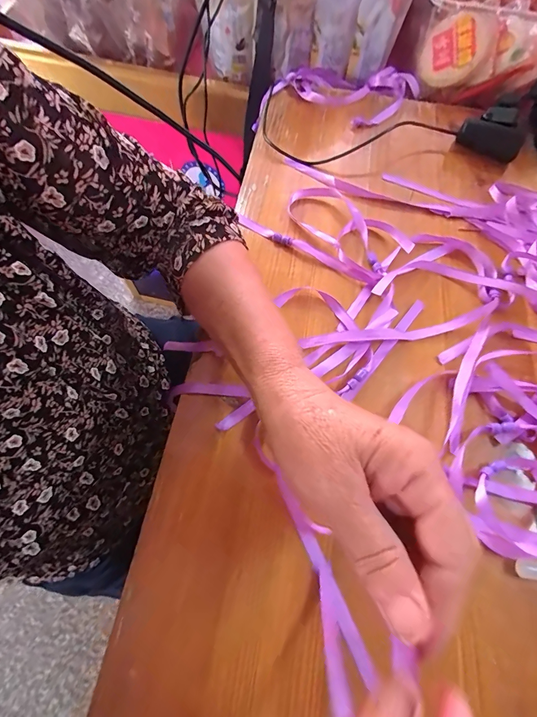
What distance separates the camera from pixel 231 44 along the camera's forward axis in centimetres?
47.8

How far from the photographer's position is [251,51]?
0.481 m

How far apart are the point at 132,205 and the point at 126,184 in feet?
0.045

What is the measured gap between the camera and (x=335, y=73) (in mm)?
486

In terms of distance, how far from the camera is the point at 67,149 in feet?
0.673

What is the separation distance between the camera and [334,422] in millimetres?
155

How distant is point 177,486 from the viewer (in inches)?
10.32

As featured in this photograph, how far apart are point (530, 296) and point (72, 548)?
1.799 ft

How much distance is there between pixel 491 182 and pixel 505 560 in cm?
40.3

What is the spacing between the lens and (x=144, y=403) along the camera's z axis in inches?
14.51

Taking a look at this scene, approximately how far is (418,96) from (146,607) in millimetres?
650

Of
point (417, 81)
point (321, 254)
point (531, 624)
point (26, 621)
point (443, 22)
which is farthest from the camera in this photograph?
point (26, 621)

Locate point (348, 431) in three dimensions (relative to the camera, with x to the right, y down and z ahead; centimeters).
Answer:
(3.6, 3.2, 15.1)

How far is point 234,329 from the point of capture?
0.218 metres

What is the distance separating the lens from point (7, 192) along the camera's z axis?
20.3 centimetres

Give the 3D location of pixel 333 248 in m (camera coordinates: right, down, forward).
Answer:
(0.065, -0.111, 0.342)

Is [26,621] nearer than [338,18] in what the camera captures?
No

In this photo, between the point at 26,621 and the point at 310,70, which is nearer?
the point at 310,70

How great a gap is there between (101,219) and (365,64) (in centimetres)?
48.7

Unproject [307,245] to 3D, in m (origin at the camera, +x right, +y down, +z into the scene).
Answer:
(0.039, -0.114, 0.345)

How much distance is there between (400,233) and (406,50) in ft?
1.367

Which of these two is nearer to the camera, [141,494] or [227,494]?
[227,494]

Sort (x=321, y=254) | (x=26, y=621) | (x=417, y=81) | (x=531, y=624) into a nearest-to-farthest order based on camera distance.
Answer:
(x=531, y=624) → (x=321, y=254) → (x=417, y=81) → (x=26, y=621)
